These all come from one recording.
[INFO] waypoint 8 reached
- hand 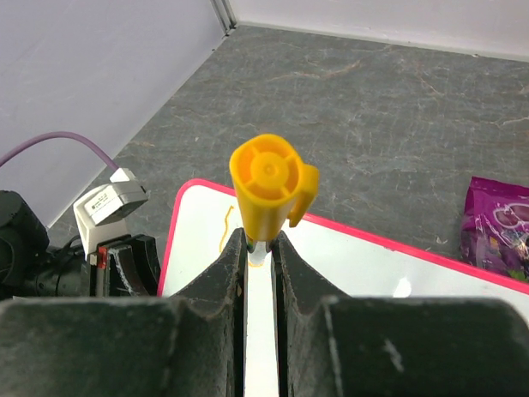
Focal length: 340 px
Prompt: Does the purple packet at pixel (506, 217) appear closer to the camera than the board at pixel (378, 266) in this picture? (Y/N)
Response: N

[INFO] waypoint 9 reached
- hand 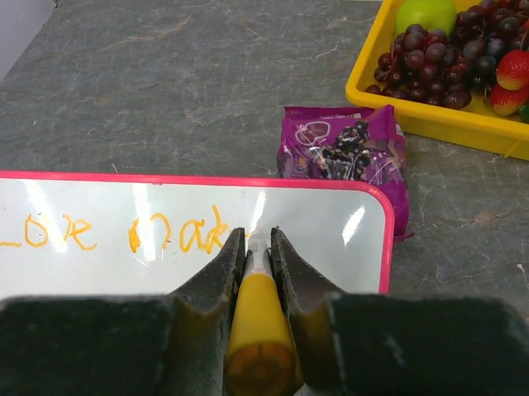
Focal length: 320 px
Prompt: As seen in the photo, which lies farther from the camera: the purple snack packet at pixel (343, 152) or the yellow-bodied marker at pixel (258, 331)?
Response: purple snack packet

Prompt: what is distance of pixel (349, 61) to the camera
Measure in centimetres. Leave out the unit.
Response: 46.8

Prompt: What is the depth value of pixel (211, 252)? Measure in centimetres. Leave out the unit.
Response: 22.5

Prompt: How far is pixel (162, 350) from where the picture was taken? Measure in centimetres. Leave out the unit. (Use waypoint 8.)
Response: 3.3

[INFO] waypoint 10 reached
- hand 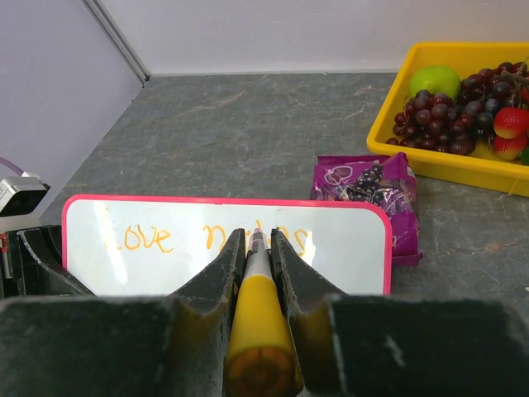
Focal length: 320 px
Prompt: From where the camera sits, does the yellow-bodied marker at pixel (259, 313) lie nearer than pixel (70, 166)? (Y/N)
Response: Y

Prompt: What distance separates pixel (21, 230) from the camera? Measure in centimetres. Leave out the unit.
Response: 35.8

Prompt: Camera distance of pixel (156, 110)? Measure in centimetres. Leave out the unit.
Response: 80.8

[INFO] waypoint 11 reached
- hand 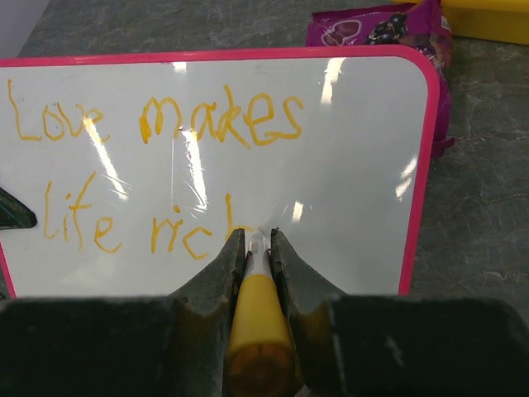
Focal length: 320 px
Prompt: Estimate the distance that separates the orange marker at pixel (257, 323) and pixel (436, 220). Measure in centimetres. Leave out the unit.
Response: 27.7

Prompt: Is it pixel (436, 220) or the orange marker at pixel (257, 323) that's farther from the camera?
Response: pixel (436, 220)

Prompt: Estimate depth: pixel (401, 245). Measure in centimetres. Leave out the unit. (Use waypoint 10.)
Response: 36.7

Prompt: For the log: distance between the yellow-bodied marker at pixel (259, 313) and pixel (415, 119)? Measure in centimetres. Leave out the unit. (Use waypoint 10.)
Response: 47.9

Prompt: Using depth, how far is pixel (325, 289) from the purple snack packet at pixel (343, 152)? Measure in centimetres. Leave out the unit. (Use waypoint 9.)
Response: 26.9

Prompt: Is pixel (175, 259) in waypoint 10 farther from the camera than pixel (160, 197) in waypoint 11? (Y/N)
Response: Y

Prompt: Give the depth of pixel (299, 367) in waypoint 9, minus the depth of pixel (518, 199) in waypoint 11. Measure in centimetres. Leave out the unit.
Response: -21.4

